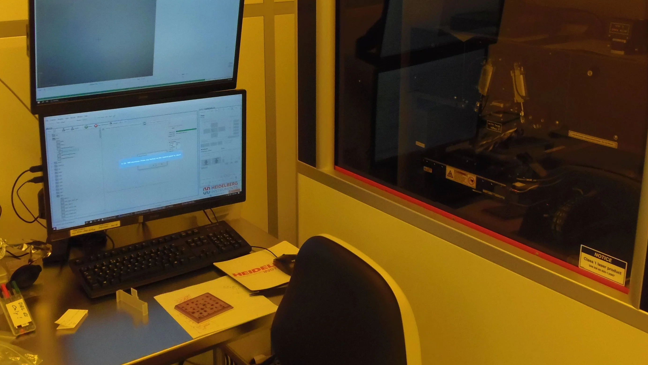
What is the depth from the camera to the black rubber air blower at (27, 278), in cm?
171.2
